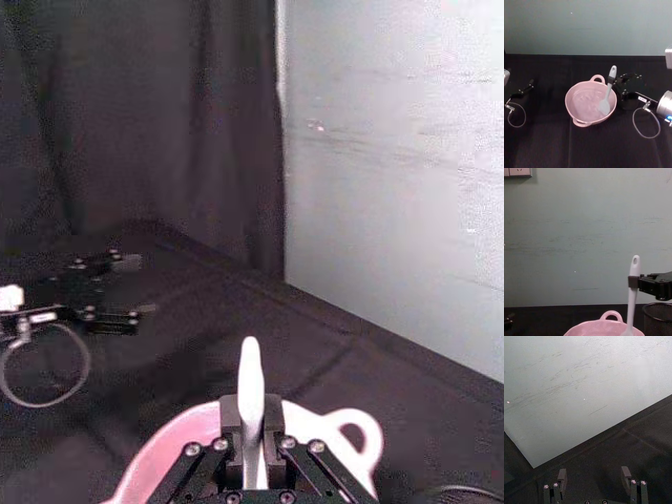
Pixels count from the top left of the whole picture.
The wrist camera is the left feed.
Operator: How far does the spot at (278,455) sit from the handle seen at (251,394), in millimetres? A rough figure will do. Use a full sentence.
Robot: Taking depth into account, the handle seen at (251,394) and the spot at (278,455) are 22 millimeters apart.
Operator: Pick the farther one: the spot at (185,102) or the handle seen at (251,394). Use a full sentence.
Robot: Of the spot at (185,102) and the handle seen at (251,394), the one farther from the camera is the spot at (185,102).
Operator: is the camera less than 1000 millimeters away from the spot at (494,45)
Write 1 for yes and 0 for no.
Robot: 1
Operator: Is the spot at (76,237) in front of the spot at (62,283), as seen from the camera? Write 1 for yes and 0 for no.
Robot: 0
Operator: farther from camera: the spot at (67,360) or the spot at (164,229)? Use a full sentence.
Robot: Between the spot at (164,229) and the spot at (67,360), the one that lies farther from the camera is the spot at (164,229).
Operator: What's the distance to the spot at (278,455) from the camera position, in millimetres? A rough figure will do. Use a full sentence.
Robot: In camera coordinates, the spot at (278,455) has a depth of 130 millimeters.
